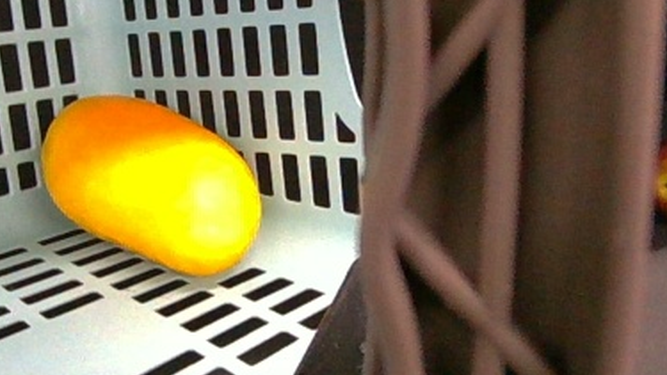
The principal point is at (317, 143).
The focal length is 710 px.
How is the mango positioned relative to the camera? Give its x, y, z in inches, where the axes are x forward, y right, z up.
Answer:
(11.5, -2.7, -0.7)
